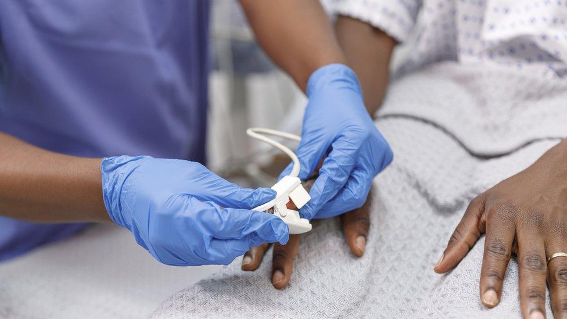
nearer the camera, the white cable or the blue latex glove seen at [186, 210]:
the blue latex glove
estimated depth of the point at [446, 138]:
88.8 cm
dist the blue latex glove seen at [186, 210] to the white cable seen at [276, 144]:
14.2 cm
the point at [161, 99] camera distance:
96.6 cm
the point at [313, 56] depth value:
90.6 cm
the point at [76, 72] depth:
90.3 cm
